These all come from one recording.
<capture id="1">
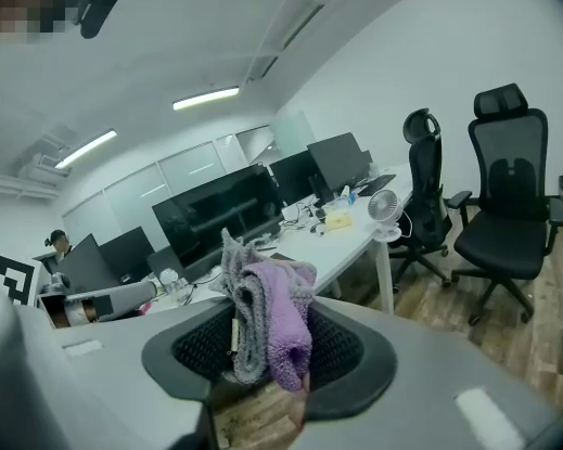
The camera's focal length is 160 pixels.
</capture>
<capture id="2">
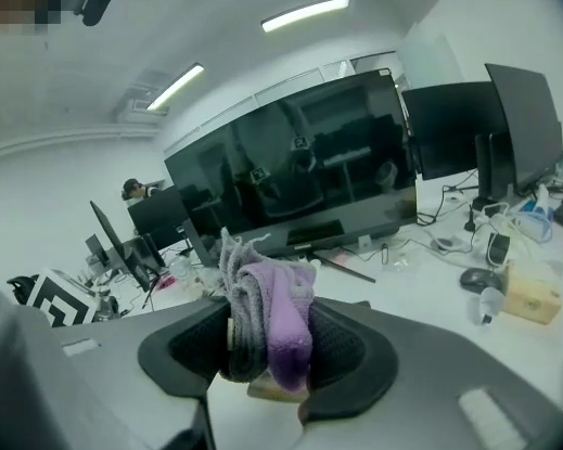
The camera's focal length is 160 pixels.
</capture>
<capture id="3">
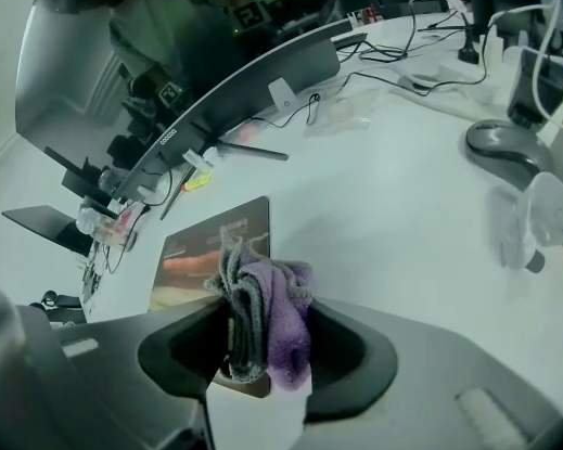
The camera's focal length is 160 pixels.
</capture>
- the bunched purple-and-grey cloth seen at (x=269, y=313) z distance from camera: 0.09 metres.
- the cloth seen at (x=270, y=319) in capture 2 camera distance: 0.08 metres.
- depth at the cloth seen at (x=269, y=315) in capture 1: 0.09 metres.
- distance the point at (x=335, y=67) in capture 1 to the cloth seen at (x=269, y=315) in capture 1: 3.37 metres.
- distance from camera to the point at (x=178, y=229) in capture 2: 1.00 metres.
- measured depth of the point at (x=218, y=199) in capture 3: 0.25 metres.
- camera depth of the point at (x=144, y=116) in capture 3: 0.18 metres.
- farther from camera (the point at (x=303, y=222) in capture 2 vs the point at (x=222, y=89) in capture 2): The point at (x=222, y=89) in capture 2.
